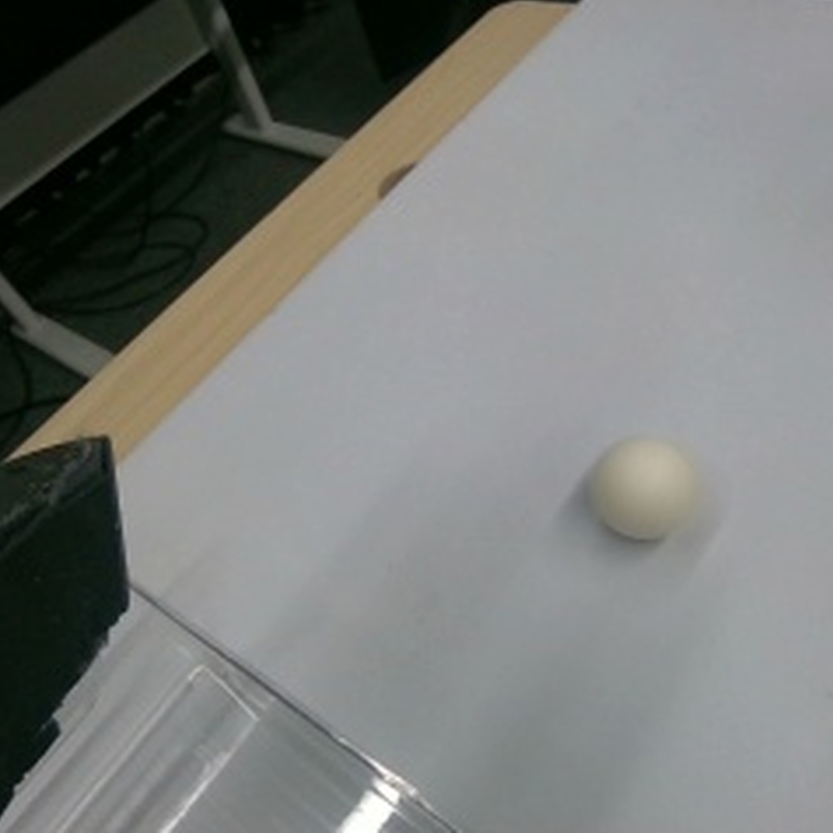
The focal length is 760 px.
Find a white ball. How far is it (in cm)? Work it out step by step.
Pixel: (645, 484)
Edge pixels: (593, 490), (698, 490)
Size in the image = 698 − 593 = 105 px
Physical size ≈ 3.9 cm
Distance = focal length × physical size ÷ size in the image = 760 × 3.9 ÷ 105 = 28.2 cm
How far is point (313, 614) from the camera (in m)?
0.324
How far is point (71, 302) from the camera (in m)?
1.711
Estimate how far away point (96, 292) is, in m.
1.717
